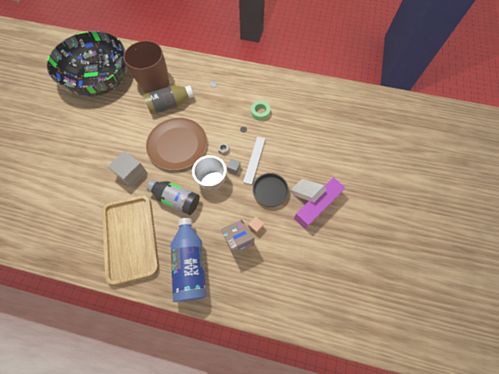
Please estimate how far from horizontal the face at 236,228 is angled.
about 48°

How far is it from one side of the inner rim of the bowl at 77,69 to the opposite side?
about 7.8 in

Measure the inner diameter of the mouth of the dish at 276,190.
about 3.1 in

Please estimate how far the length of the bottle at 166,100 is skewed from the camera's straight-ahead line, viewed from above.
about 68°

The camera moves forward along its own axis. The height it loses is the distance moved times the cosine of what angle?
about 23°

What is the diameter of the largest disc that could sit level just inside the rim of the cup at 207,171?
about 2.7 in

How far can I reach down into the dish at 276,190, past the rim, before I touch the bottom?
about 0.5 in

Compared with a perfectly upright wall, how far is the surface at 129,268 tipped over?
about 90°

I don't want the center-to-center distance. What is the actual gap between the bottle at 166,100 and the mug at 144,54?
about 0.7 in

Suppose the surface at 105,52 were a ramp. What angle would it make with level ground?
about 49°

